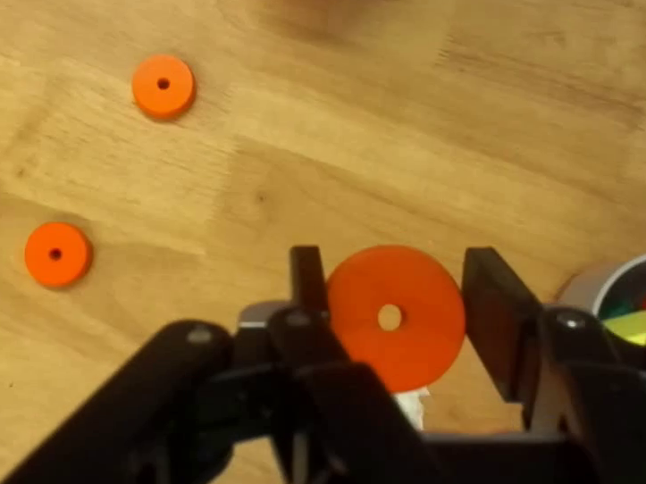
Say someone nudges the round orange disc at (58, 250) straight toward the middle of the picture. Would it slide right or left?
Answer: right
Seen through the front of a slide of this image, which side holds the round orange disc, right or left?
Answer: left
